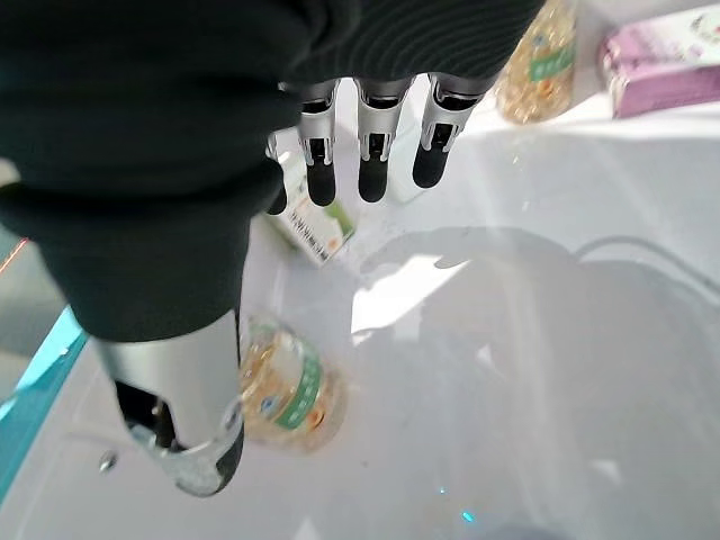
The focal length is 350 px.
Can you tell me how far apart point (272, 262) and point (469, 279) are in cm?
14.4

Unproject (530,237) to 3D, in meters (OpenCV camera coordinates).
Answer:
(0.096, -0.019, 0.189)

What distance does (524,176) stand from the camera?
216mm

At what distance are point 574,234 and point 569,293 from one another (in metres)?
0.035

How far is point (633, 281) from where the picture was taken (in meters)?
0.153

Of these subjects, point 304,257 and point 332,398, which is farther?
point 304,257

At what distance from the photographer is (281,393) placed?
0.489 feet

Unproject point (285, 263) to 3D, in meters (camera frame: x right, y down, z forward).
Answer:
(-0.053, -0.007, 0.264)

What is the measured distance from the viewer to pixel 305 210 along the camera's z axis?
0.226 meters

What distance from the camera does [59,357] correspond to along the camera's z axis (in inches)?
5.05

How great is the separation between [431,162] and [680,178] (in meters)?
0.132

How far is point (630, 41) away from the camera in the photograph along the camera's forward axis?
21.6 centimetres

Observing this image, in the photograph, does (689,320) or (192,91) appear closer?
(192,91)

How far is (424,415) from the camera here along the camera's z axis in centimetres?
16.2

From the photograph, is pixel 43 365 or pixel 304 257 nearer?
pixel 43 365

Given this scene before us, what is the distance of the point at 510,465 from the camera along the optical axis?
0.140m

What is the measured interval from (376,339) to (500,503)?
0.303 feet

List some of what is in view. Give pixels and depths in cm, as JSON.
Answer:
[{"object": "small round yellow bottle", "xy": [282, 388], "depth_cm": 14.9}]
